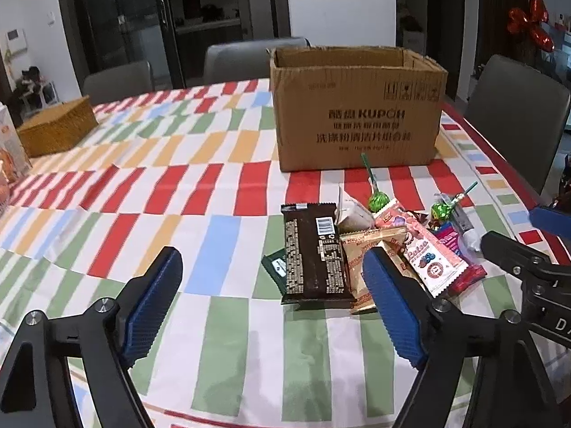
the dark brown snack pack near (316, 275) width, estimated: 2.1 inches
farther one between the cardboard box near (341, 102) and the woven box near (57, 128): the woven box
